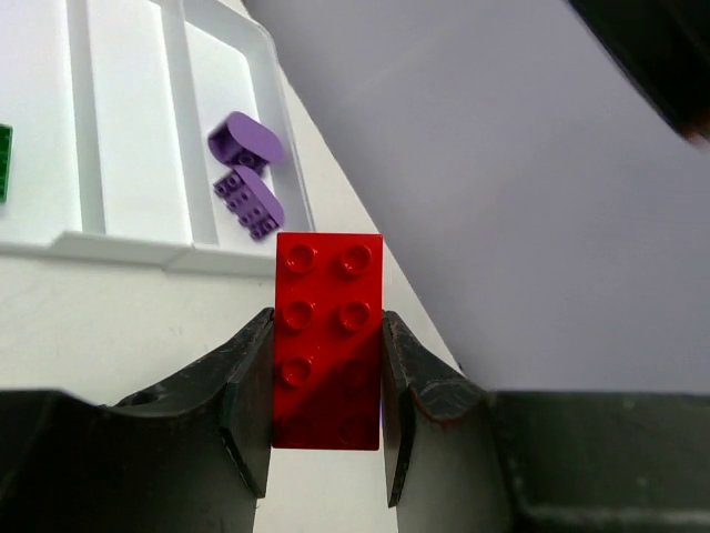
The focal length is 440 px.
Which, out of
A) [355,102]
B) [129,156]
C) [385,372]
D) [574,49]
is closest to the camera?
[385,372]

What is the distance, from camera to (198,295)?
1.089 feet

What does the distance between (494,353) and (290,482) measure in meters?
0.423

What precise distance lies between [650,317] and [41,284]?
64.3 cm

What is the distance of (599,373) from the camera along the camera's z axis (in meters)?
0.612

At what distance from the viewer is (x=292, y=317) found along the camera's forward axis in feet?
0.410

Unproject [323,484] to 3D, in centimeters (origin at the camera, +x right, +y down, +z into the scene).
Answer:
(-2.0, 17.9, 36.3)

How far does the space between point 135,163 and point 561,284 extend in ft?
1.711

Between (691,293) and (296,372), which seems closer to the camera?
(296,372)

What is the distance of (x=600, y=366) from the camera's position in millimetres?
607

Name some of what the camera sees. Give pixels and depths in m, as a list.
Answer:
- studded red block (328, 283): 0.127 m

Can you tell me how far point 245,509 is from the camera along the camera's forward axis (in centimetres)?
9.1

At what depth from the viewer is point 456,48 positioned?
20.07 inches

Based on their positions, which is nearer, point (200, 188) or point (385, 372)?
point (385, 372)

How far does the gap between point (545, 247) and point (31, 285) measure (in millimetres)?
544

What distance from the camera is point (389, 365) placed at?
0.100 m

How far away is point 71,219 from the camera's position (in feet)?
0.900

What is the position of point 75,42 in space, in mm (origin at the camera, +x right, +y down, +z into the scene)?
(-196, -165, 312)
